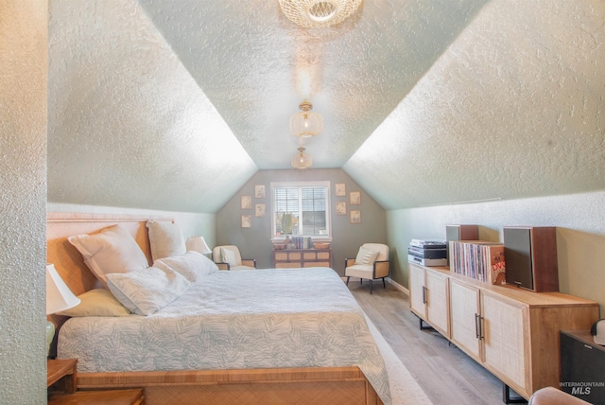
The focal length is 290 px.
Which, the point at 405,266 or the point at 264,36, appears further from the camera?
the point at 405,266

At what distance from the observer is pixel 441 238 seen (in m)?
3.72

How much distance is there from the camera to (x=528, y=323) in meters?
1.78

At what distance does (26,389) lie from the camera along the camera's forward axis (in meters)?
0.76

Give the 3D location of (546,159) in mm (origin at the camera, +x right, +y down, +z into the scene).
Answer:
(1545, -272, 1854)

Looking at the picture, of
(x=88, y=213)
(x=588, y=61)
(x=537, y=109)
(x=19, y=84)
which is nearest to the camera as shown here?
(x=19, y=84)

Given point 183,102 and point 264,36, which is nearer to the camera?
point 264,36

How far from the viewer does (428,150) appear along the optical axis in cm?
277

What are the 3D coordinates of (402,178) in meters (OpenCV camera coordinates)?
(1.30, -0.31, 3.82)

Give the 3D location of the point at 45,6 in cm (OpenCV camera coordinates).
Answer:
(-73, -56, 84)

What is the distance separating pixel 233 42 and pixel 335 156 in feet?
10.6

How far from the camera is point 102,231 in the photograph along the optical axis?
231 cm

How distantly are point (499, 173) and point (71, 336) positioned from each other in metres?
3.12

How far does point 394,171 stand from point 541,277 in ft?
6.69

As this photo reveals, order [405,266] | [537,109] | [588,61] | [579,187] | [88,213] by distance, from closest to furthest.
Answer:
[588,61]
[537,109]
[579,187]
[88,213]
[405,266]

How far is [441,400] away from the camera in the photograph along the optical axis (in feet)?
6.54

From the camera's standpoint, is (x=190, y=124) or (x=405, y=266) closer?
(x=190, y=124)

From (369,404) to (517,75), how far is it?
1.97 m

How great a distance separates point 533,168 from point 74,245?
3171mm

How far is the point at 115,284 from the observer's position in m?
1.88

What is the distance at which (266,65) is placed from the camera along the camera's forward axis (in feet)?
6.14

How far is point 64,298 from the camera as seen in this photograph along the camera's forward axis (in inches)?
55.1

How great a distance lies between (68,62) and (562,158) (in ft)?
8.66
